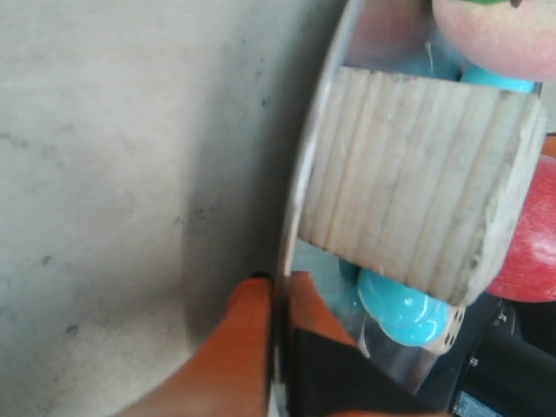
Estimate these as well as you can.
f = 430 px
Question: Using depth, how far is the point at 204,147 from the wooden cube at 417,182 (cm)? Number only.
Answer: 4.9

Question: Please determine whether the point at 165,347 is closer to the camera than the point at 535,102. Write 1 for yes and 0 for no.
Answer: 0

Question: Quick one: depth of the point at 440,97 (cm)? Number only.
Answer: 9.5

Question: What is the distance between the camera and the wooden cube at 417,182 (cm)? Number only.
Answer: 9.8

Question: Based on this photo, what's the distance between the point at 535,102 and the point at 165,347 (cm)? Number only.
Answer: 10.1

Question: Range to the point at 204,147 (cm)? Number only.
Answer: 9.5

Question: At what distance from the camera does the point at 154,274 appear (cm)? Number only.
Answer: 9.7

